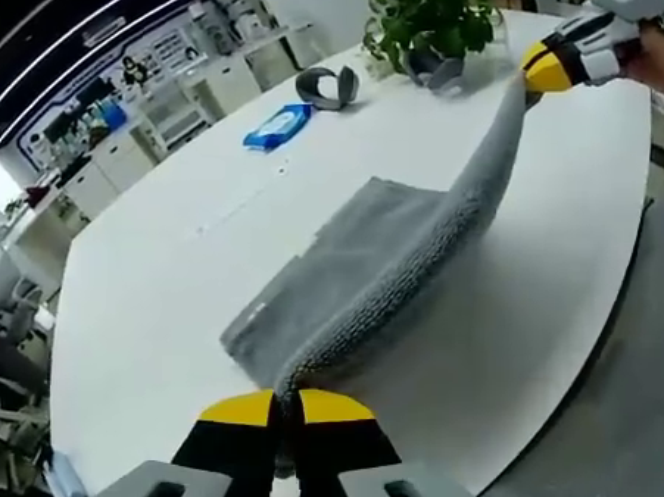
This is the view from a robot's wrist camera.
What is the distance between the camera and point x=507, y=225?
13.7 inches

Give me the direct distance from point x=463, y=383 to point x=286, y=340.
7.7 inches

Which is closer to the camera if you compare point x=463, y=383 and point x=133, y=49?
point x=463, y=383

